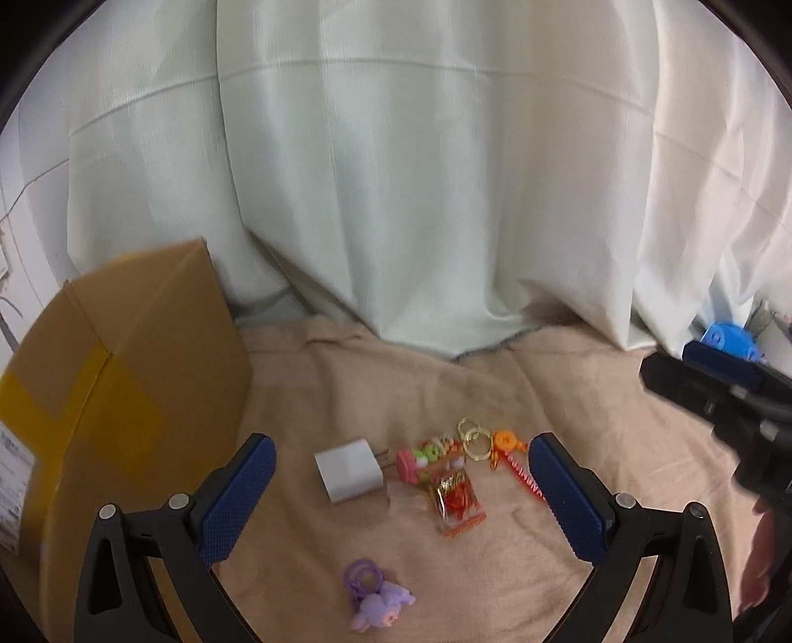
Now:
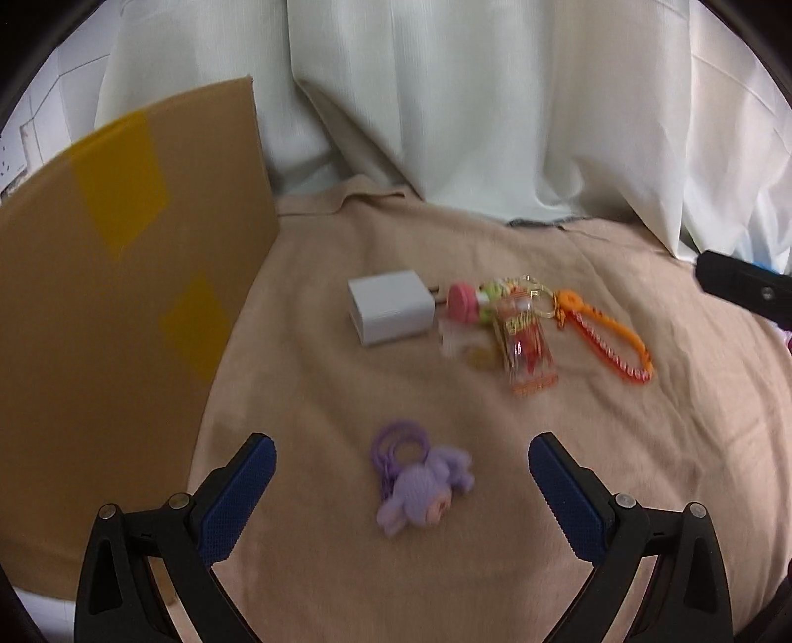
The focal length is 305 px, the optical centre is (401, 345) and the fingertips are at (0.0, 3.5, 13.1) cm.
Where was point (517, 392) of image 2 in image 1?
[449, 535]
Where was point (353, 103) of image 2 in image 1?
[302, 256]
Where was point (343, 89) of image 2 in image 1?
[292, 245]
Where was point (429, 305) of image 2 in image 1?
[378, 473]
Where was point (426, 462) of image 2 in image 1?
[380, 592]
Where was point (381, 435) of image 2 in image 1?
[350, 570]
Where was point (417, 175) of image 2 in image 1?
[369, 315]
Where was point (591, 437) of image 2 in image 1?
[511, 559]
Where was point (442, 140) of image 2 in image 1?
[393, 276]
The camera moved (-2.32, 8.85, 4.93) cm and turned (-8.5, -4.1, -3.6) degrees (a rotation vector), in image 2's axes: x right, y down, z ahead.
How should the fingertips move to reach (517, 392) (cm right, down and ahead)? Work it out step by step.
In image 1: (449, 535)
Lens distortion: too large to triangulate
Depth by eye: about 16.6 cm
Right of the camera: about 6.7 cm
Down from the camera: about 2.7 cm
From the fingertips = (right, down, depth) - fingertips = (6.7, 2.7, 16.6) - (0.0, 3.5, 13.1) = (6.7, -0.8, 3.5) cm
If I closed now, would that point be between the fingertips? no
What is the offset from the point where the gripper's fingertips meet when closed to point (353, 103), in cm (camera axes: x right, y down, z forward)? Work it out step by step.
In image 1: (302, 256)
Lens distortion: too large to triangulate
Depth by eye: about 20.3 cm
Right of the camera: about -4.2 cm
Down from the camera: about -21.4 cm
From the fingertips = (right, down, depth) - fingertips = (-4.2, -21.4, 20.3) - (0.0, 3.5, 13.1) = (-4.2, -24.9, 7.2) cm
If I closed now, would that point be between the fingertips? no
